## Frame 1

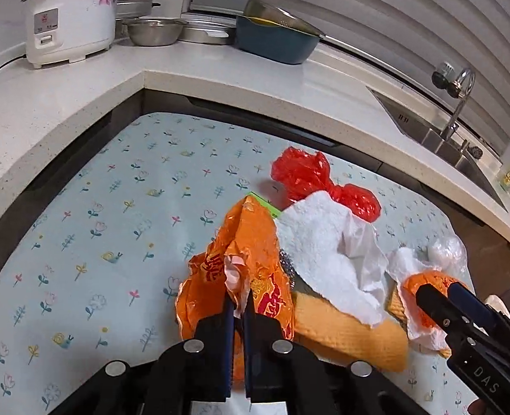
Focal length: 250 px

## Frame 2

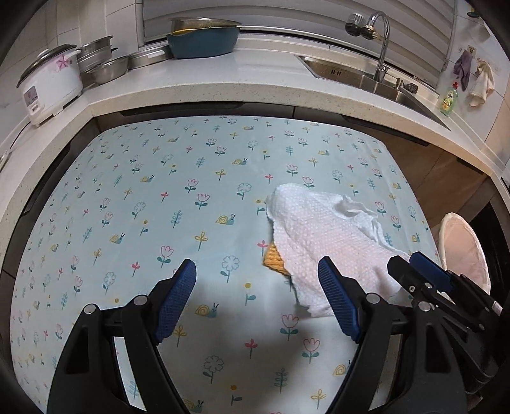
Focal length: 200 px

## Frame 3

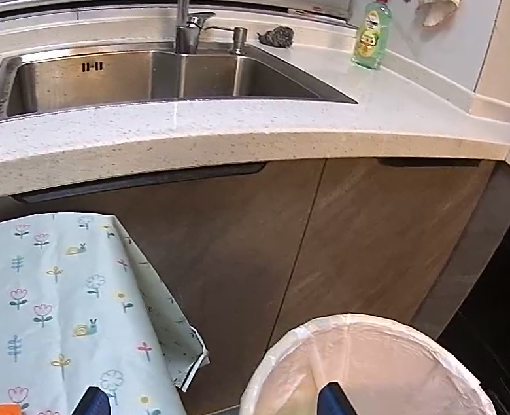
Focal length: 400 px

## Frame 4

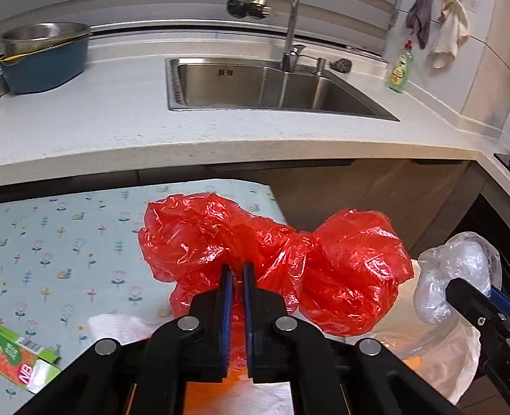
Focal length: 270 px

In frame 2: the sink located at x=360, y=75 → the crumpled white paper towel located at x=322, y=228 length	85.7 centimeters
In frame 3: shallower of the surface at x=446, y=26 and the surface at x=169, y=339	the surface at x=169, y=339
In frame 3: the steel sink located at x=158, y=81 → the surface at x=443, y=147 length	59.6 centimeters
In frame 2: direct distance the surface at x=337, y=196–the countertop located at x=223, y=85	28.5 centimeters
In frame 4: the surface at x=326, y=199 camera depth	58.9 centimeters
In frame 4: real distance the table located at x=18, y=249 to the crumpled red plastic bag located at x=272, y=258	35.7 centimeters
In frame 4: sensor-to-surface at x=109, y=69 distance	60.5 centimeters
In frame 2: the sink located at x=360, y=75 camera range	63.4 centimeters
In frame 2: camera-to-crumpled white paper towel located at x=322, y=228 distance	18.4 centimeters
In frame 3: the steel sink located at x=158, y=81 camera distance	85.3 centimeters
